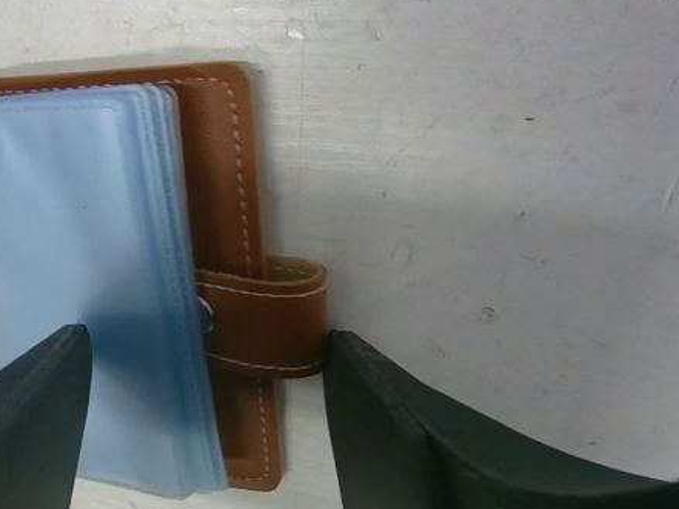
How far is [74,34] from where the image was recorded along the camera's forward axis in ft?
0.44

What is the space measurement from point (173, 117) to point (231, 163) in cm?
1.5

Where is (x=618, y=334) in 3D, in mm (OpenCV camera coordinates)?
(54, 16, 144)

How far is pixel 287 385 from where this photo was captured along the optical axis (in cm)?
15.8

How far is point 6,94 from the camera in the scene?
0.13 m

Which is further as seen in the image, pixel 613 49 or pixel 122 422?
pixel 122 422

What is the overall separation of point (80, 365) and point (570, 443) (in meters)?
0.11

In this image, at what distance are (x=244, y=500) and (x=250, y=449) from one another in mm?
22

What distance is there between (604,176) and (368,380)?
60 mm

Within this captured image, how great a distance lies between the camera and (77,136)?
0.13 meters

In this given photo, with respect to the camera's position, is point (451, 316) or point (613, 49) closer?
point (613, 49)

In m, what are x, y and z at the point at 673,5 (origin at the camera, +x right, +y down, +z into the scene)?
(0.054, -0.041, 0.122)

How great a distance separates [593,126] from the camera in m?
0.13

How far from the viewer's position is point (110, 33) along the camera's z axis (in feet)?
0.44

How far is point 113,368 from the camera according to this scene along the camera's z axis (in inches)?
5.75

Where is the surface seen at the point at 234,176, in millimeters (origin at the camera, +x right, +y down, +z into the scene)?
(-22, -16, 136)

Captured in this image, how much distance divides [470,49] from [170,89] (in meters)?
0.06

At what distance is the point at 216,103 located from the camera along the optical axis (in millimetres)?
132

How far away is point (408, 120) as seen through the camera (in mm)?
134
